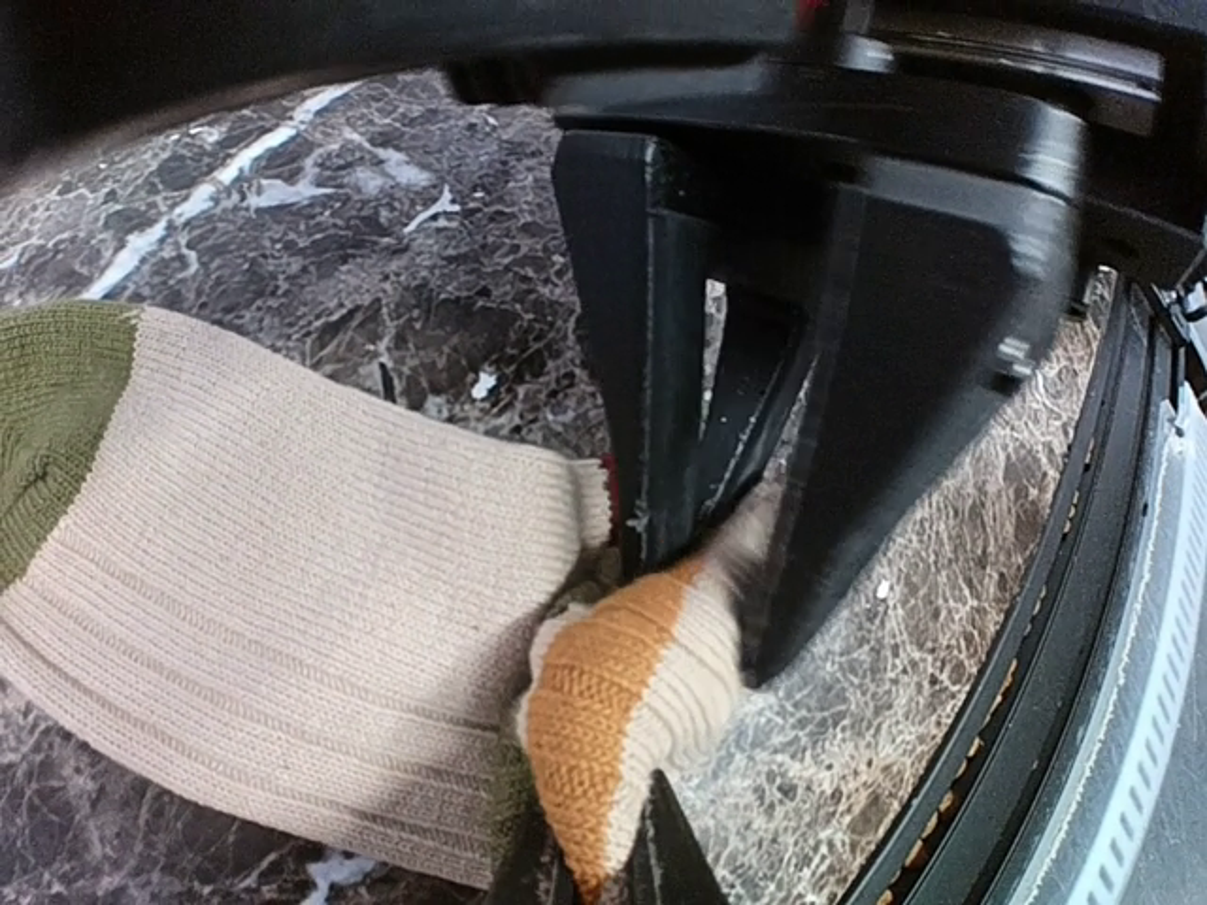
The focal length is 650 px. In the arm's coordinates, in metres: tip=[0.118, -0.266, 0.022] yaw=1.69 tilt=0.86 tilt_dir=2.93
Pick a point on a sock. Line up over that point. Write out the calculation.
Sock: at (278, 583)
Going straight down, the gripper lands at: (570, 786)
Gap right in the image ≈ -0.053 m
Gap up in the image ≈ 0.032 m
Image right, in the arm's axes = (cos(yaw), sin(yaw)) = (cos(1.69), sin(1.69)) = (-0.119, 0.993)
Image up, in the arm's axes = (-sin(yaw), cos(yaw)) = (-0.993, -0.119)
Move = gap right · image right + gap up · image up = -0.053 · (-0.119, 0.993) + 0.032 · (-0.993, -0.119) = (-0.025, -0.056) m
Target = tip + move = (0.118, -0.266) + (-0.025, -0.056) = (0.093, -0.322) m
Length of the move = √((-0.025)² + (-0.056)²) = 0.061 m
Lined up to begin with (within 0.02 m)? 0.061 ≥ 0.02, so no
